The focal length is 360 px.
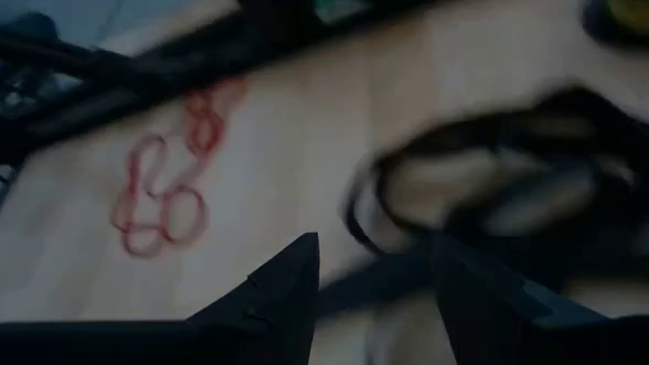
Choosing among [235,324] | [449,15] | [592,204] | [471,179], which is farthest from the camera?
[449,15]

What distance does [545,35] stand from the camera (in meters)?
0.195

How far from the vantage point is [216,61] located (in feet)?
1.025

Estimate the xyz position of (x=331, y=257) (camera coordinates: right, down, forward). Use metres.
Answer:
(0.004, 0.039, 0.188)

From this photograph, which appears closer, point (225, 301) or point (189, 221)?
point (225, 301)

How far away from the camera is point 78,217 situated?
12.67 inches

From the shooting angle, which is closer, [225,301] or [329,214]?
[225,301]

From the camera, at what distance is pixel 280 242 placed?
209 millimetres

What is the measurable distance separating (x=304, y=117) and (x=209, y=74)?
0.119 meters

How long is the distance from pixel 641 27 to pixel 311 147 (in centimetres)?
18.1

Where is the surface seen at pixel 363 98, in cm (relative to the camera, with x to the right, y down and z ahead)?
(2.6, -5.5, 23.5)

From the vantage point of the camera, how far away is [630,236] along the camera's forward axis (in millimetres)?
120

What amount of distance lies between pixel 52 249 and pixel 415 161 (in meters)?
0.318

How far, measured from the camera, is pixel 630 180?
13.2 centimetres

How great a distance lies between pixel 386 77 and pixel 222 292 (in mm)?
169

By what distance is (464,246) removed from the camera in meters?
0.091

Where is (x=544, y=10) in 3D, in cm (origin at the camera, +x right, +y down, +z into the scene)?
(12.9, -10.1, 20.4)

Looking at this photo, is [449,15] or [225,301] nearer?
[225,301]

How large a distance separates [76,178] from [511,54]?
0.390m

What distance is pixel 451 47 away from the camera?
0.222 m

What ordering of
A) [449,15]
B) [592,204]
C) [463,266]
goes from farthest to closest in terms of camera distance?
[449,15] → [592,204] → [463,266]

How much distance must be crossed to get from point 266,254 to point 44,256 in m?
0.235

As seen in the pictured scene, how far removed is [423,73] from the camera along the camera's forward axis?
8.77 inches
